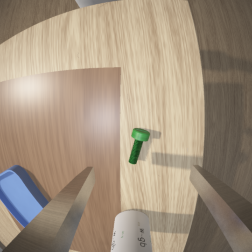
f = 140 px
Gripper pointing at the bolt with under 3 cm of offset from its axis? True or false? True
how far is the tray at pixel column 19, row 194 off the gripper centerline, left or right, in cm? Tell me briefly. Roughly 22.2 cm to the left for the tray.
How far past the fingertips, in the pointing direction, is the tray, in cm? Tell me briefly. 5.7 cm.
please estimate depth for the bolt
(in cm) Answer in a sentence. It's about 14.7 cm away.
